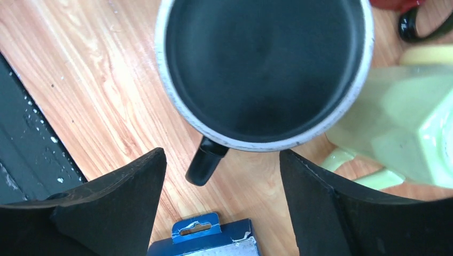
Does sliding the blue package across to the black mug bring it closer to the camera or take it farther from the camera? Answer in JSON. Answer: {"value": "closer"}
Quick check: is the gripper on the right side of the black mug? Answer in JSON. Answer: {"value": false}
Compared with the blue package, is the black mug down or up in the picture? Answer in JSON. Answer: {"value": "up"}
